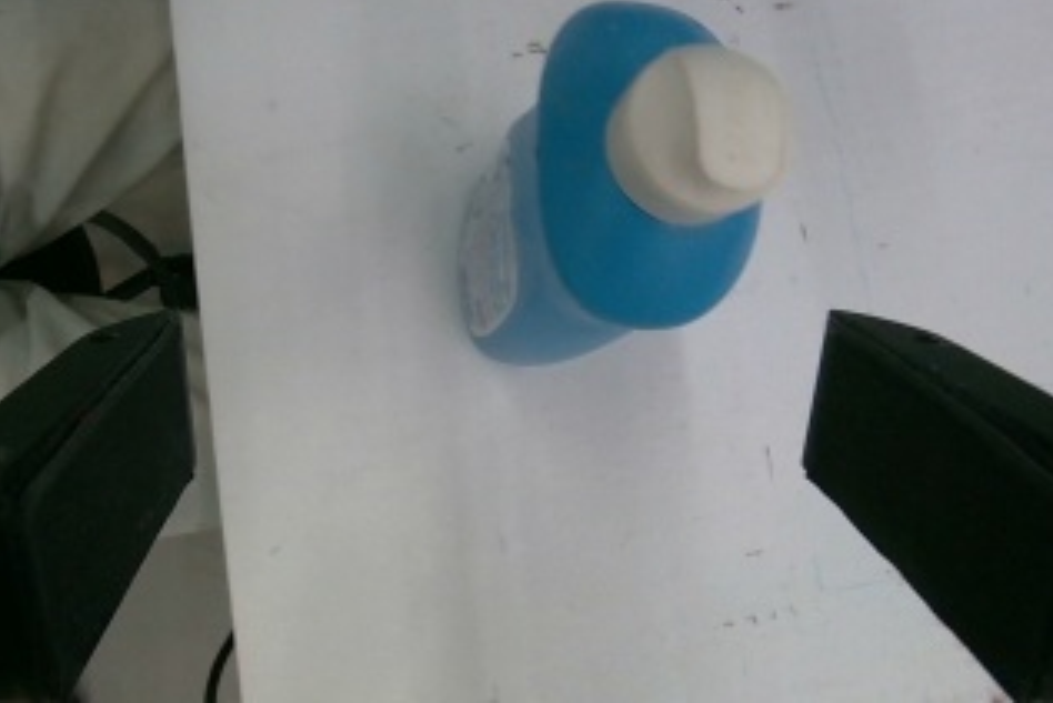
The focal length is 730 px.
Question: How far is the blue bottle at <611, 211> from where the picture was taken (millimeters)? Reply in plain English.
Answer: Measured from the camera, the blue bottle at <611, 211> is 150 millimeters away.

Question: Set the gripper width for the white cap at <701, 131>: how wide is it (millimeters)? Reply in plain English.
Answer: The width across the white cap at <701, 131> works out to 32 millimeters.

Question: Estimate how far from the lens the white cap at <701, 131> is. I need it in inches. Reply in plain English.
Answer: Measured from the camera, the white cap at <701, 131> is 4.9 inches away.

